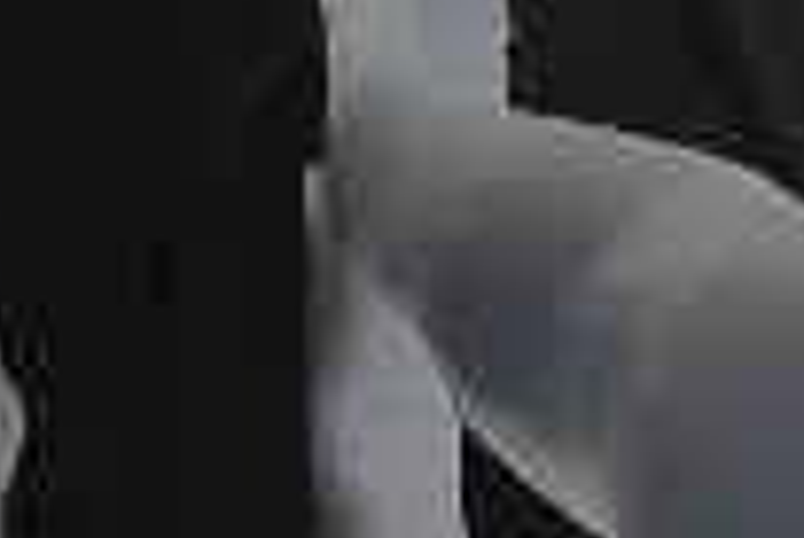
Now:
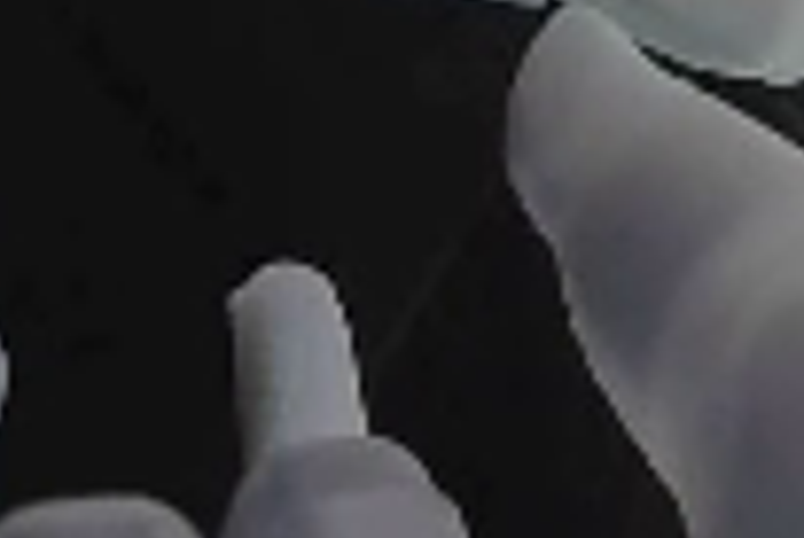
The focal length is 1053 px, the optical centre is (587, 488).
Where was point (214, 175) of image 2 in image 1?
out of view
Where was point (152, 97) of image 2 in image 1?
out of view
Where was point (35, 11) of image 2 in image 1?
out of view
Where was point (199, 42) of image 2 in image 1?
out of view
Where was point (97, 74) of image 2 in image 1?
out of view
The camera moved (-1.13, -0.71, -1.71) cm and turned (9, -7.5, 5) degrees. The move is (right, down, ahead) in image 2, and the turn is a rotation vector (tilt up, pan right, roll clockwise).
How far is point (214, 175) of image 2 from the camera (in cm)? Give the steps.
In image 1: out of view, so can't triangulate
Estimated depth ≈ 59.0 cm
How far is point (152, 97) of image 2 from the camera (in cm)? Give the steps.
In image 1: out of view, so can't triangulate
Estimated depth ≈ 57.1 cm
